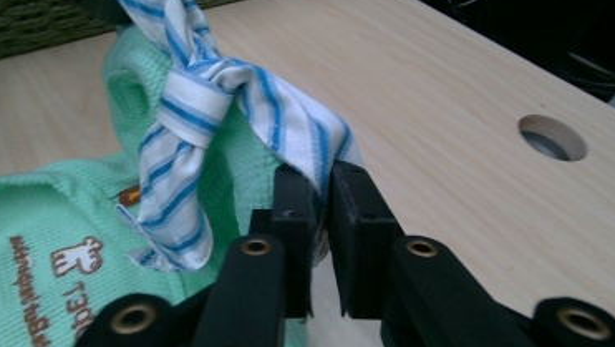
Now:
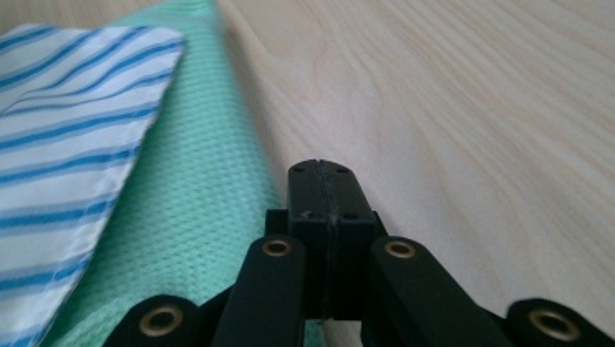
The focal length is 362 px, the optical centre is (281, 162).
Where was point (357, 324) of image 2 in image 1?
on the gripper
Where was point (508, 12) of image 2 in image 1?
hidden
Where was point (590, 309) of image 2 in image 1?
out of view
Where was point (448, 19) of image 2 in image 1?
hidden
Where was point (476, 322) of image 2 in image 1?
on the gripper
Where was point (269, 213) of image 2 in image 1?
on the gripper
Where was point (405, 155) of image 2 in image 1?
hidden
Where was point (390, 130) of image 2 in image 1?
hidden
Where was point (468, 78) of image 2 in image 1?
hidden
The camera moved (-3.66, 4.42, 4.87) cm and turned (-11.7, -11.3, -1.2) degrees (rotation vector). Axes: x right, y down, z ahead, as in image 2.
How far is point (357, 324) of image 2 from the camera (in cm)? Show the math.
In image 1: it moves with the camera, so can't triangulate
Depth ~ 10.1 cm
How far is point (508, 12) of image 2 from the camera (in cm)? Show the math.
In image 1: hidden, so can't triangulate
Depth ~ 16.1 cm
